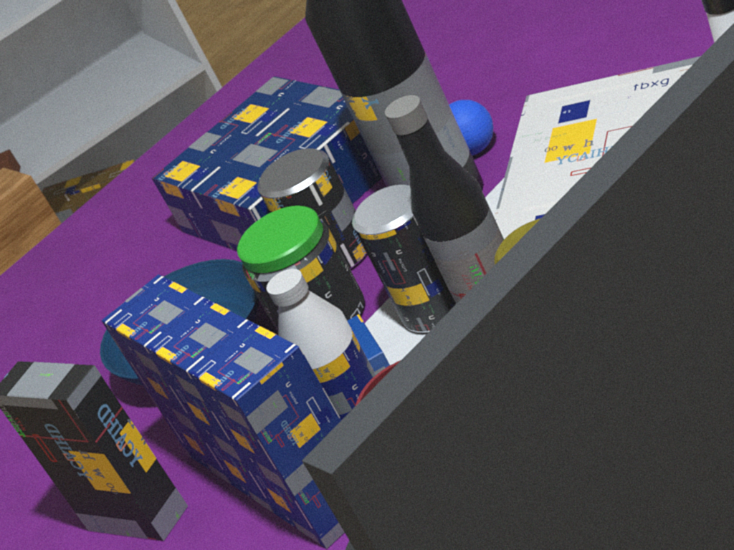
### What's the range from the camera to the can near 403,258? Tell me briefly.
The depth is 1.40 m.

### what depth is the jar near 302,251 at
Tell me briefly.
About 1.45 m.

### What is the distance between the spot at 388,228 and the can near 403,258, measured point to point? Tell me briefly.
Best guess: 0.03 m.

